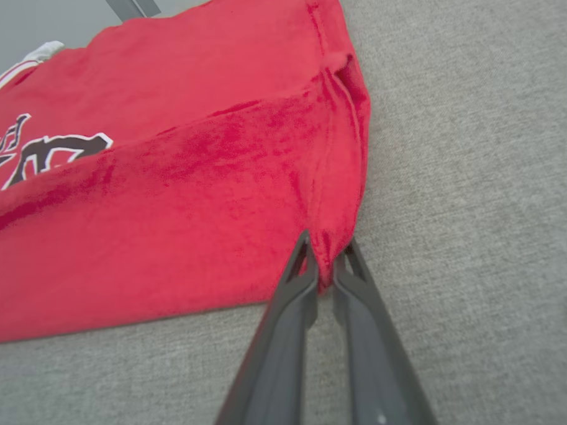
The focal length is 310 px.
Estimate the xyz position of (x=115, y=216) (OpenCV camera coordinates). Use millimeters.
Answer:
(-75, 2, 145)

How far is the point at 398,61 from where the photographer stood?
144mm

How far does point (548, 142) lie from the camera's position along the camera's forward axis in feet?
0.33

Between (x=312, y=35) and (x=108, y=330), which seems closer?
(x=108, y=330)

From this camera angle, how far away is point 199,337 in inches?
4.39

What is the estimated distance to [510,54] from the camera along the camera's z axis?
0.411ft

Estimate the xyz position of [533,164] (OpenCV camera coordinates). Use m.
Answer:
(0.088, -0.017, 0.099)

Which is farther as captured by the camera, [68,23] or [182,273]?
[68,23]

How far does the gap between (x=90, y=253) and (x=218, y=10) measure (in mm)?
180

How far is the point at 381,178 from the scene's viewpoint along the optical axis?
0.12 metres

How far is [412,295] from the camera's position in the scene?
0.309 ft

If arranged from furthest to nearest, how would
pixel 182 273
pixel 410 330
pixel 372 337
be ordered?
pixel 182 273, pixel 410 330, pixel 372 337

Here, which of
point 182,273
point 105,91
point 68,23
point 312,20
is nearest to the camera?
point 182,273

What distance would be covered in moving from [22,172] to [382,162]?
20.8cm

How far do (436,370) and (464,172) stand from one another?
6.8 centimetres

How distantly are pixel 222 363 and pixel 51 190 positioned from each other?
12.2 centimetres

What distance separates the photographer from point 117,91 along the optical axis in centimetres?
20.1

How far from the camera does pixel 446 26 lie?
146 mm

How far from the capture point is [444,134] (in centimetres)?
11.6

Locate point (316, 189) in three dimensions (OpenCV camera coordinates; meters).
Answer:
(0.012, -0.008, 0.108)

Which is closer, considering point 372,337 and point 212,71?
point 372,337

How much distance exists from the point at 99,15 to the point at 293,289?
0.72 meters

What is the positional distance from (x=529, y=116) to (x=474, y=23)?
0.219 ft
